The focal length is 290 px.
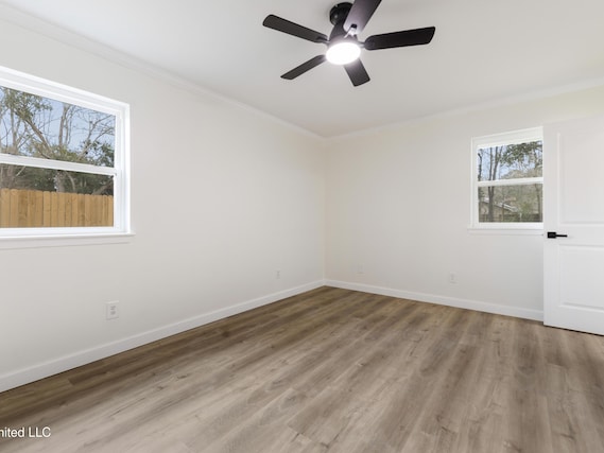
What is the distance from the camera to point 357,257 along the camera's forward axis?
4636 mm

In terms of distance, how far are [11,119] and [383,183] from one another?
4012mm

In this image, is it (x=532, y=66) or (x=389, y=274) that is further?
(x=389, y=274)

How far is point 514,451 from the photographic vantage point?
4.66ft

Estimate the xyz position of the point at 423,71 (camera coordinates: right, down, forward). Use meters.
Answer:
(1.13, -1.45, 2.76)

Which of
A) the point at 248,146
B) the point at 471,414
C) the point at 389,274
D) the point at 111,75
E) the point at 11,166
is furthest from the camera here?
the point at 389,274

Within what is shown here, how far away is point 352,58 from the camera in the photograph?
2.10m

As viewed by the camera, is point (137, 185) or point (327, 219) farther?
point (327, 219)

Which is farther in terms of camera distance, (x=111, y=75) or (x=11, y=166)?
(x=111, y=75)

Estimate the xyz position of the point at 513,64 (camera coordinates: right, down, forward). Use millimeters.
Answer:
(1889, -1453, 2657)

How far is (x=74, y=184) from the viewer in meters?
2.33

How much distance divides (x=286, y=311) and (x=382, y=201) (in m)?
2.14

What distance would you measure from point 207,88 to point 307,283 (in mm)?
3009

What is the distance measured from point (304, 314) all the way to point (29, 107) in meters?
3.09

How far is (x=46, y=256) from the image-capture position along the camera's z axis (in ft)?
6.86

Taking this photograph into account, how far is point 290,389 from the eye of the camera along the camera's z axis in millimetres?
1927

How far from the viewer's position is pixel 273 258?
4.01 meters

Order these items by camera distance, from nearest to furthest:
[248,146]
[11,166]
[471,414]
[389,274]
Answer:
1. [471,414]
2. [11,166]
3. [248,146]
4. [389,274]

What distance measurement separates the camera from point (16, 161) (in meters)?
2.02

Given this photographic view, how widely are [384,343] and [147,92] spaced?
314 cm

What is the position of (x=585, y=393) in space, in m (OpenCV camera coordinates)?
(1.80, 1.06, 1.90)

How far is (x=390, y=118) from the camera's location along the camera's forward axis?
13.1ft

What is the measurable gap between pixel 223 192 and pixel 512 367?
3.07 metres
